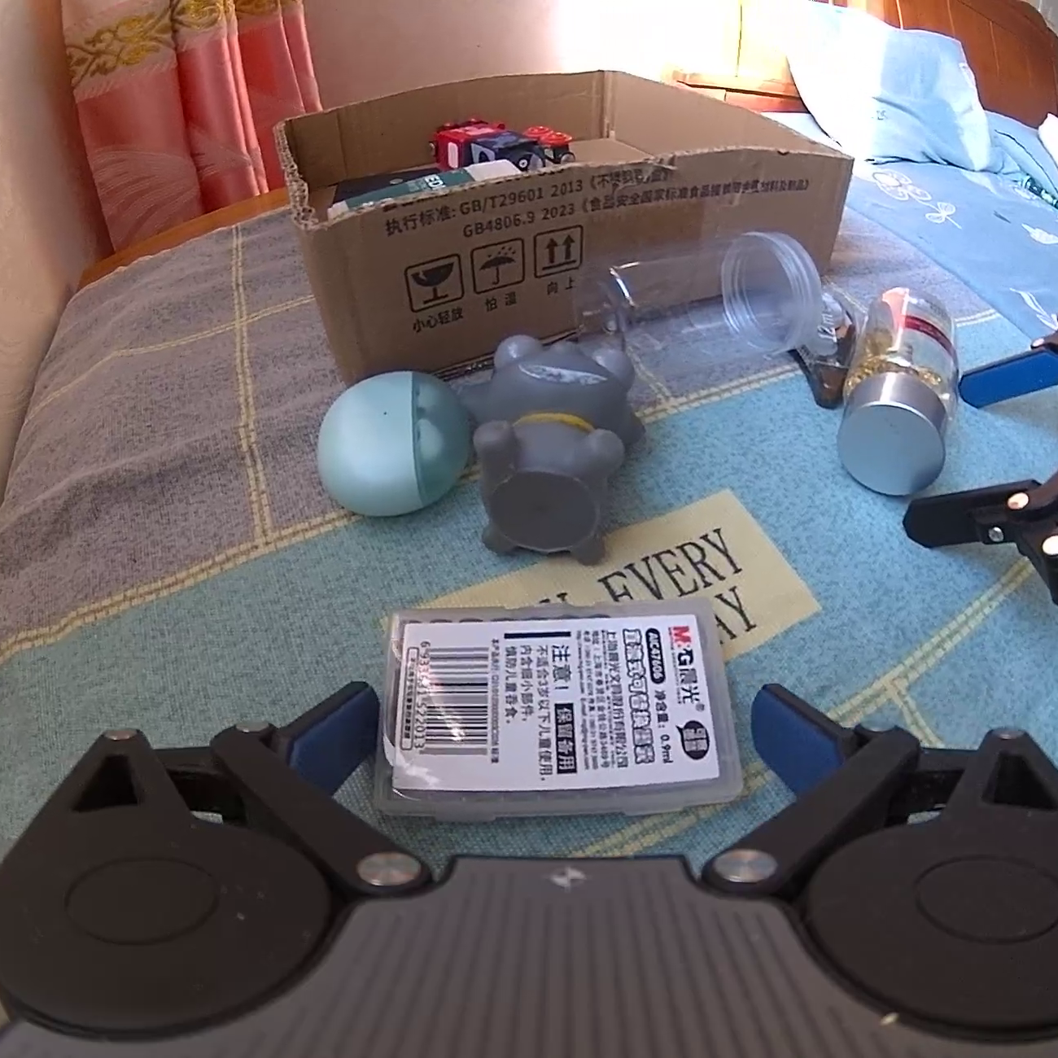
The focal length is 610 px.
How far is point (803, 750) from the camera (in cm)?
11.0
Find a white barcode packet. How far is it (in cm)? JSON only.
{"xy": [539, 710], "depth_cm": 14.3}
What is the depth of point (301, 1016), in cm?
3.6
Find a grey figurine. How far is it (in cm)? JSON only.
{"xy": [557, 424], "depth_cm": 16.3}
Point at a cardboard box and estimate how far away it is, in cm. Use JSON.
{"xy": [417, 281], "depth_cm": 19.0}
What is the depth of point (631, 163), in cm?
19.1
